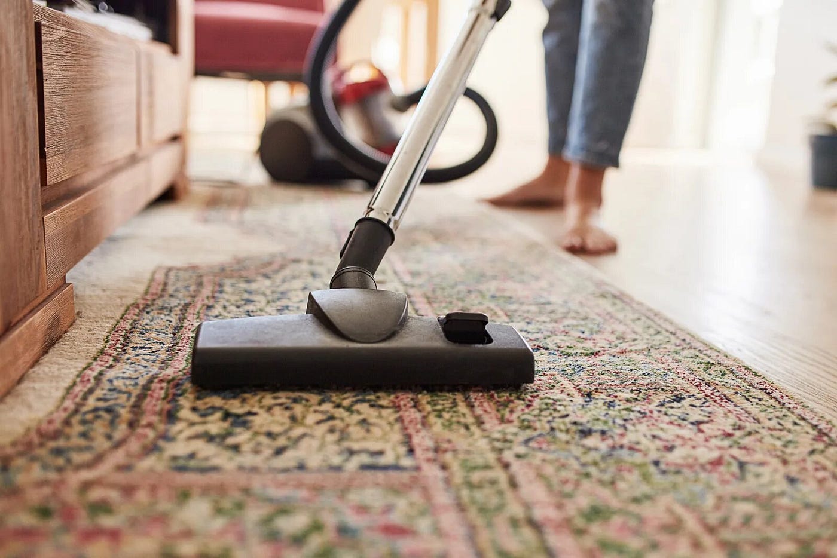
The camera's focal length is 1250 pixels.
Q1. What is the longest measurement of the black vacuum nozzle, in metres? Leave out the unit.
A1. 0.265

